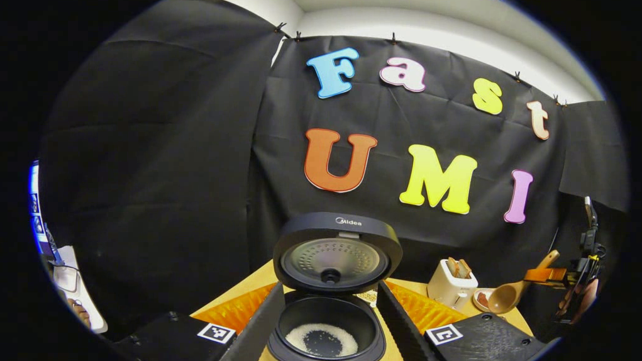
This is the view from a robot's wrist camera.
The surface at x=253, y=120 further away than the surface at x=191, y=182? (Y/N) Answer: Y
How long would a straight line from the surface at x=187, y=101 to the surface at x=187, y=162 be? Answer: Roughly 277 mm
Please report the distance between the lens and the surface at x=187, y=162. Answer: Roughly 664 mm
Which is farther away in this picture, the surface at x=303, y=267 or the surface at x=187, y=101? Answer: The surface at x=187, y=101
